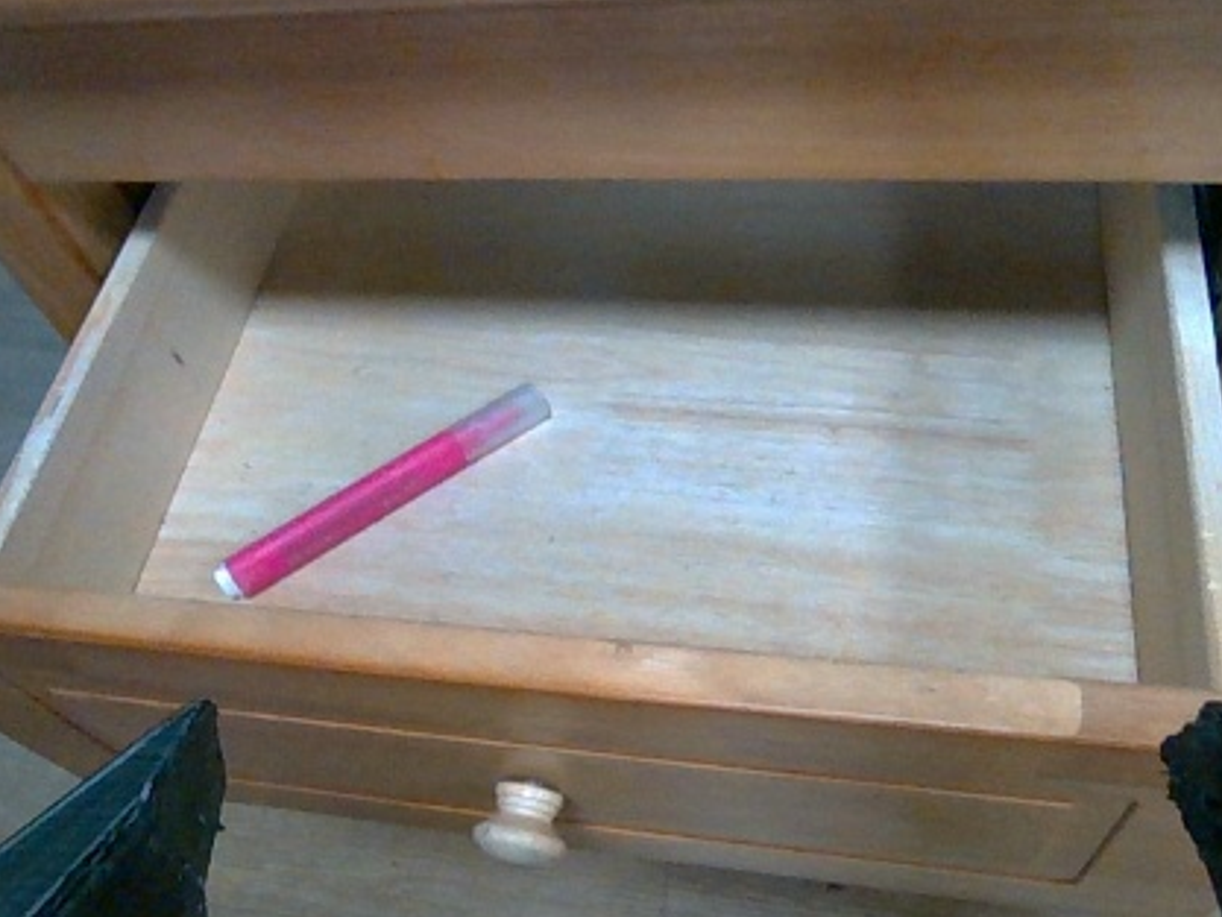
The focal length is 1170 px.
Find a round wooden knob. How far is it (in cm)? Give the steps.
Position in the image: (520, 836)
Edges: (518, 780), (518, 862)
Size in pixels = 862 - 780 = 82 px
Physical size: about 2.1 cm
Depth = focal length * physical size / size in pixels = 1170 * 2.1 / 82 = 30.0 cm
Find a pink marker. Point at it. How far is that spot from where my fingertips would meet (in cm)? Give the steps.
Where the fingertips would meet: at (676, 730), depth: about 10.0 cm
Pink marker: at (417, 470), depth: about 41.1 cm
Forward = object depth - fingertip depth = 41.1 - 10.0 = 31.1 cm
Right of the fingertips: about -6.7 cm
Down from the fingertips: about -2.2 cm
Distance = sqrt(forward^2 + right^2 + down^2) = sqrt(31.1^2 + (-6.7)^2 + (-2.2)^2) = 31.9 cm
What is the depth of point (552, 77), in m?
0.298
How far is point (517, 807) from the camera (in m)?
0.305
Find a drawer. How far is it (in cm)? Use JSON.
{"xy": [854, 584], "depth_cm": 37.0}
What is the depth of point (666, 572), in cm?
38.3
